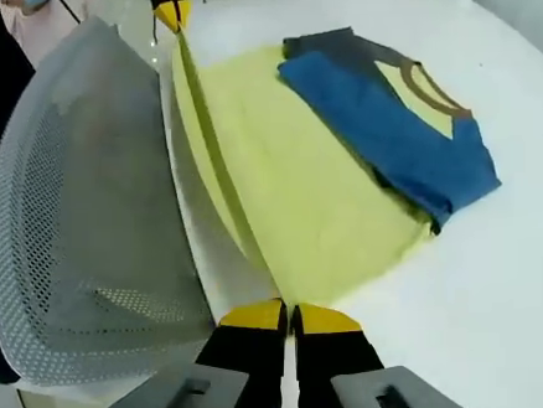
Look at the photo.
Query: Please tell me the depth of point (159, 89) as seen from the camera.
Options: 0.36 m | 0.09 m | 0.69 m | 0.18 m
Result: 0.36 m
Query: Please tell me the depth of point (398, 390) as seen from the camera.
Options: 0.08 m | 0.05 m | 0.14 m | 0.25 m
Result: 0.05 m
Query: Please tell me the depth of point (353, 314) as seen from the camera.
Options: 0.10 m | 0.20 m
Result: 0.20 m
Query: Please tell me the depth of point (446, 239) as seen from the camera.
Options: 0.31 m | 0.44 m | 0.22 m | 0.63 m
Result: 0.22 m
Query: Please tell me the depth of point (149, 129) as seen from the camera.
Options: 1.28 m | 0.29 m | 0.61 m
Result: 0.29 m
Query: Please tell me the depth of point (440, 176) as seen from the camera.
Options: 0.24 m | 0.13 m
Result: 0.24 m
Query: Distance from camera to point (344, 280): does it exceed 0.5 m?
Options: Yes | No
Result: No
